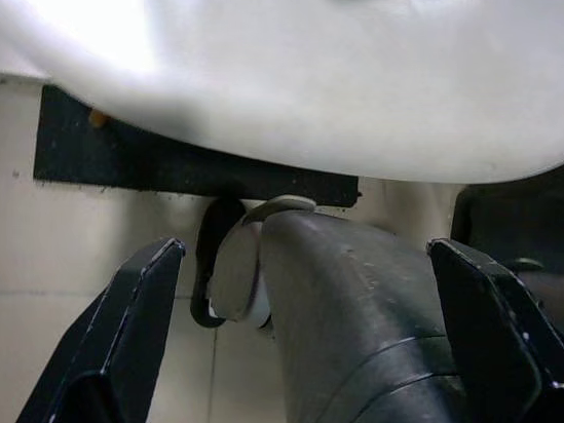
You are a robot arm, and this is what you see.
<question>Would you say the spot at column 408, row 39 lies more than 7.3 inches from where the camera is? Yes or no?</question>
<answer>yes</answer>
<question>Need the farther of the spot at column 293, row 48 and the spot at column 477, row 255 from the camera.</question>
<answer>the spot at column 293, row 48</answer>
<question>Estimate the camera's range to the spot at column 390, row 377. (Unit: inches)</question>
<answer>4 inches</answer>
<question>is the spot at column 267, row 141 closer than 5.8 inches to the camera
Yes or no?</question>
<answer>no</answer>
<question>What depth would a depth sensor at the camera report for the spot at column 531, row 133? (Unit: inches)</question>
<answer>10 inches</answer>
<question>Could you tell me how far apart the spot at column 477, row 255 and the spot at column 531, row 133 really are? (Unit: inches)</question>
<answer>8 inches</answer>
<question>If I drew a straight line from the spot at column 293, row 48 to the spot at column 408, row 39, how long would it be? (Unit: inches)</question>
<answer>3 inches</answer>
<question>Camera-to-spot at column 233, row 95 range? (Unit: inches)</question>
<answer>8 inches</answer>
